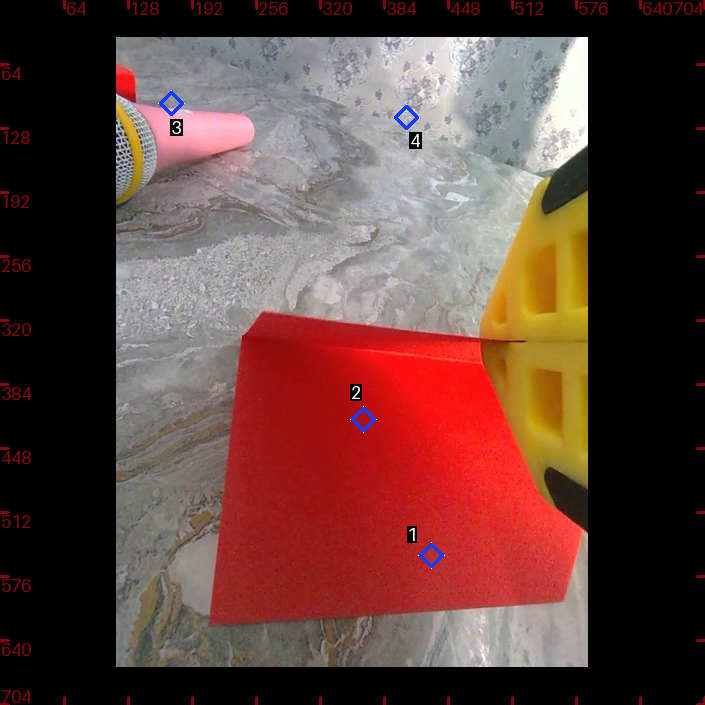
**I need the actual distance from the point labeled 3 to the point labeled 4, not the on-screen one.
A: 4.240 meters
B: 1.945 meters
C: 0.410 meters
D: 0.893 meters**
C

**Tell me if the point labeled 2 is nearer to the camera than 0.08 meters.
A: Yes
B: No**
B

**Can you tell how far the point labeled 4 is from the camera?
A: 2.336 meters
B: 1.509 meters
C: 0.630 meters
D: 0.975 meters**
C

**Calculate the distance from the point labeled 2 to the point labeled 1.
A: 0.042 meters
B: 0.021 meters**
A

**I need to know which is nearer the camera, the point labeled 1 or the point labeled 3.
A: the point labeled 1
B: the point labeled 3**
A

